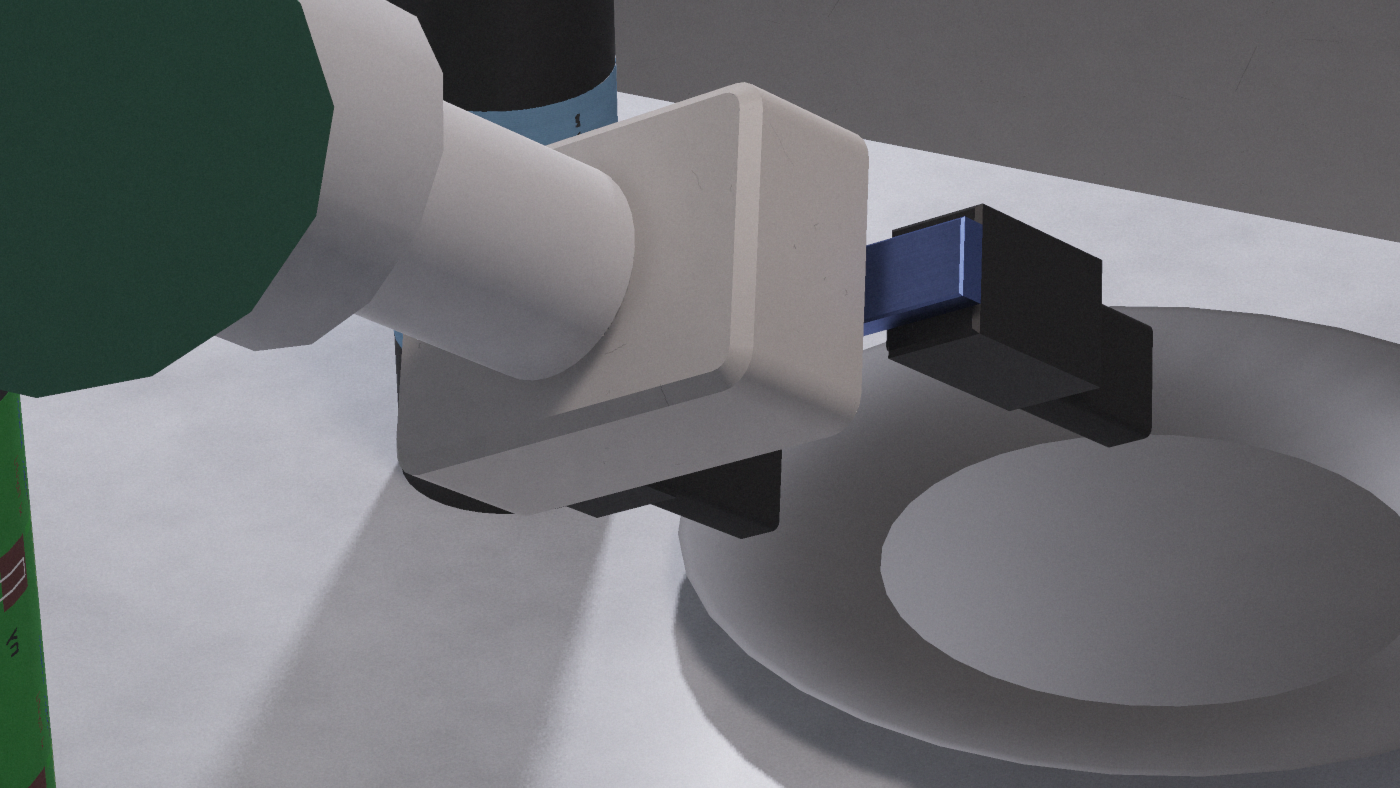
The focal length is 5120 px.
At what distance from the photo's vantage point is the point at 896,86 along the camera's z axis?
3.301m

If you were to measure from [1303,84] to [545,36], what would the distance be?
2068mm

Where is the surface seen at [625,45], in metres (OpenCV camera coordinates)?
(-0.049, -0.229, 3.366)

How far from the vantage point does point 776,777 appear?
3.990 feet

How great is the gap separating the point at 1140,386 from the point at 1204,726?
0.253 metres

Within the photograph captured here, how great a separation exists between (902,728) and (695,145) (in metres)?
0.307

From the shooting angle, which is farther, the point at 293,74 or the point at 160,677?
the point at 160,677

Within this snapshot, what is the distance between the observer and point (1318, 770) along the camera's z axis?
3.984 ft

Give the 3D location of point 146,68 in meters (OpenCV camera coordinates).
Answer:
(-0.087, -0.051, 0.809)

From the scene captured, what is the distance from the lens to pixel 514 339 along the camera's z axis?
3.009 ft

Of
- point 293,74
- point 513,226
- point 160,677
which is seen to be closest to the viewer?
point 293,74

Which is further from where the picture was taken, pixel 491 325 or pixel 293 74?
pixel 491 325

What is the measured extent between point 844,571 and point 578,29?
0.151 m

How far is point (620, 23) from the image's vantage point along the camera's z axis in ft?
11.149

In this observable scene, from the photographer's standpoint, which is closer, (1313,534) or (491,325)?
(491,325)

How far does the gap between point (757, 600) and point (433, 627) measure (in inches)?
3.28

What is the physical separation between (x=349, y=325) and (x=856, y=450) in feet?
0.557

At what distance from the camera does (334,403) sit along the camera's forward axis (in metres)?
1.387

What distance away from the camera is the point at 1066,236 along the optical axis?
4.819 feet

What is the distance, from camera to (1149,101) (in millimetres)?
3273

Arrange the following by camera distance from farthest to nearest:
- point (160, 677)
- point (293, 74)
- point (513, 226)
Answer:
point (160, 677) → point (513, 226) → point (293, 74)

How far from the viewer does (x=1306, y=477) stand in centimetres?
133.2

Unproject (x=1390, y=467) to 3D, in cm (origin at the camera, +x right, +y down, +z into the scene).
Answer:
(17.9, 1.9, 133.0)
